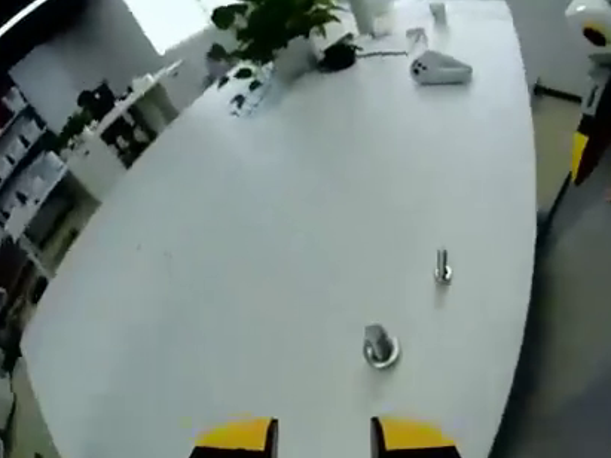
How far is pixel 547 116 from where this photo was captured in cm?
163.4

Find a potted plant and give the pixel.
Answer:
(284, 6)

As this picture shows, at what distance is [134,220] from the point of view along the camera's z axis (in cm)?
73.9

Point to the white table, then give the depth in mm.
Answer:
(269, 214), 527 mm

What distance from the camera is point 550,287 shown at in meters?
0.280

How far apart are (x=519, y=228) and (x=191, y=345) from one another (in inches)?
18.97

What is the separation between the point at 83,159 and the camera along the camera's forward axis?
2.401m

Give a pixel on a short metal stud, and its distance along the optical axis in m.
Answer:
[381,345], 0.275 m

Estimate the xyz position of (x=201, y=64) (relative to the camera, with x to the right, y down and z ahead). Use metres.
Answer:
(-1.281, -2.082, 3.385)

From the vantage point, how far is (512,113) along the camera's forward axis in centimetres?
48.7

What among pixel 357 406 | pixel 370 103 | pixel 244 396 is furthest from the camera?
pixel 370 103

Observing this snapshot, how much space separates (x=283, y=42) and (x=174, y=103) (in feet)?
9.115

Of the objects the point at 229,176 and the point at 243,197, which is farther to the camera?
the point at 229,176

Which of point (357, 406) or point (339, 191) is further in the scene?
point (339, 191)

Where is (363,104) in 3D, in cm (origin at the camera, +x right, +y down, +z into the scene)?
(12.6, -28.4, 66.6)

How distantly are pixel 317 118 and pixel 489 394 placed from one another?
0.635m

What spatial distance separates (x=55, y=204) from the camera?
3.505 metres

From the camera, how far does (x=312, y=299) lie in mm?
388

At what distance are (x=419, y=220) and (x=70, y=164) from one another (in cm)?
309.2

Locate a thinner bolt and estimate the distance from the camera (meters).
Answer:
(443, 268), 0.332 meters

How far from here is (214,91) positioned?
1221 millimetres
